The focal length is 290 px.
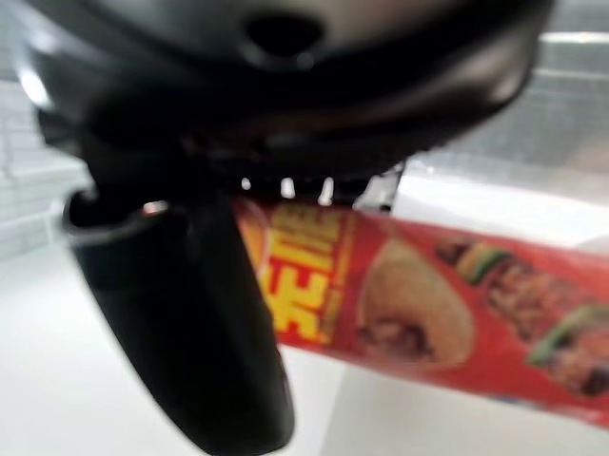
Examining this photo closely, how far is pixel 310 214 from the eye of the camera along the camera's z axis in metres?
0.10

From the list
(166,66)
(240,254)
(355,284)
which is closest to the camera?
(166,66)

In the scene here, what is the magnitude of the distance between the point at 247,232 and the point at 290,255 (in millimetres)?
18

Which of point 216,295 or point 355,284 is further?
point 355,284

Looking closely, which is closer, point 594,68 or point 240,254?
point 240,254

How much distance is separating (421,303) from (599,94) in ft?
0.63

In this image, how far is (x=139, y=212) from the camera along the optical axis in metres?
0.06

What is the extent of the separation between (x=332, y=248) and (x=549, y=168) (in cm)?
22.9

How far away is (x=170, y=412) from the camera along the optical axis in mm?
72

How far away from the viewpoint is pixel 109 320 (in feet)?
0.20

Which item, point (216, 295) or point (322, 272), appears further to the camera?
point (322, 272)

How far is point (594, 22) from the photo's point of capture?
17.6 centimetres

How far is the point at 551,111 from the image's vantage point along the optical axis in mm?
217

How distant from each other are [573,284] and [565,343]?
0.02 meters

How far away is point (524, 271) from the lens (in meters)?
0.09

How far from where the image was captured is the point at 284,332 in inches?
3.91

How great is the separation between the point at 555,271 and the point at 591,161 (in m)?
0.15

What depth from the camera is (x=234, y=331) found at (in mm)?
66

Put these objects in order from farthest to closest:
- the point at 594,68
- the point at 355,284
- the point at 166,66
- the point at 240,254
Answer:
1. the point at 594,68
2. the point at 355,284
3. the point at 240,254
4. the point at 166,66

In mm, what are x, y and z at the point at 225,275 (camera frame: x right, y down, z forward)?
(-17, 9, 64)

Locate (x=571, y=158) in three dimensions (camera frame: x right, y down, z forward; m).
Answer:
(0.189, -0.057, 0.202)

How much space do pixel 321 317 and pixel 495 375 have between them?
58mm

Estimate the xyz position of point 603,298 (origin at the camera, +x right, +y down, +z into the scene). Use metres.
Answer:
(0.092, 0.019, 0.087)
